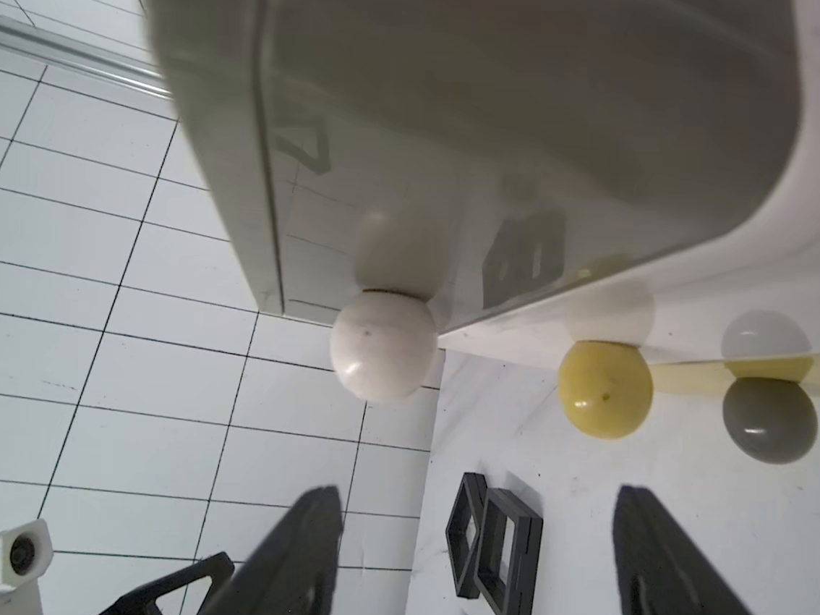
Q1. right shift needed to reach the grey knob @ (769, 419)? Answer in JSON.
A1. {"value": true}

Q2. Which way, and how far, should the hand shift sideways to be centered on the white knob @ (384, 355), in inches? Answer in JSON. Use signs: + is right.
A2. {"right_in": -1}

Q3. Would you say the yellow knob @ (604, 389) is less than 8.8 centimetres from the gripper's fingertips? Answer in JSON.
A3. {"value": true}

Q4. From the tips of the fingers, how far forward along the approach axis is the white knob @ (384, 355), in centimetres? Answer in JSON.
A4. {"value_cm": 3}

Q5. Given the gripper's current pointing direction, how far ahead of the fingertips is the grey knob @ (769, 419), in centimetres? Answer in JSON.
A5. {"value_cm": 6}

